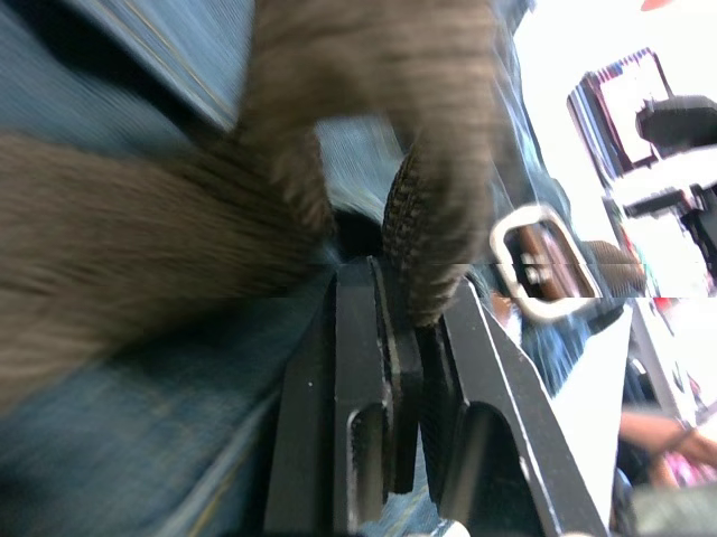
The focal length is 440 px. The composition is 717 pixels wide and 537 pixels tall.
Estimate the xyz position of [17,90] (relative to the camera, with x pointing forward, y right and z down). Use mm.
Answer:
(73, -57, -30)

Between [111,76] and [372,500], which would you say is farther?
[111,76]

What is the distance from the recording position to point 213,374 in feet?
0.24

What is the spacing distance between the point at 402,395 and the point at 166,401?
0.120ft

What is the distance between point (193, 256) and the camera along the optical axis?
0.244 feet

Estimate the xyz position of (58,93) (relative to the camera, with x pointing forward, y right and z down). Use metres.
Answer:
(0.077, -0.053, -0.031)

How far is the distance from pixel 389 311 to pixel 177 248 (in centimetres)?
3.6

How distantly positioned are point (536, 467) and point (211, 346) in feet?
0.17

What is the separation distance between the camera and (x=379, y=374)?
6.1cm

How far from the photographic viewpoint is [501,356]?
0.07 m

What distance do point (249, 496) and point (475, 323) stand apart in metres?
0.04

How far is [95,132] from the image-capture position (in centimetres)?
7.7

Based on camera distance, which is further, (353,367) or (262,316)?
(262,316)

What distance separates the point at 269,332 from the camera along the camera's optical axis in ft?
0.26

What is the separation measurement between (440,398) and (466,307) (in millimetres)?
16

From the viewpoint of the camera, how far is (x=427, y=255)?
6.4cm

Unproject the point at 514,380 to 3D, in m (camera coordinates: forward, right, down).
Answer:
(0.063, 0.023, 0.016)

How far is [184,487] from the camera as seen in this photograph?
0.205ft

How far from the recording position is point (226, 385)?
0.237 feet

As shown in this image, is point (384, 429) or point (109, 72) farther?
point (109, 72)
